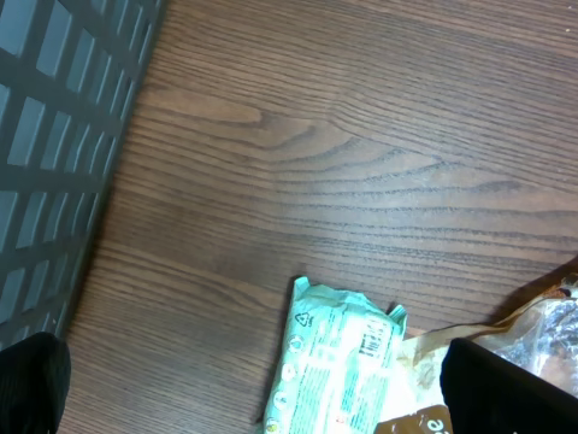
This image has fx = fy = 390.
If the teal packet at (342, 338) switched sides relative to the gripper, would it end up on the camera's left? -> yes
For someone standing in front of the camera and facing it, is the grey basket at (3, 78) to their right or left? -> right
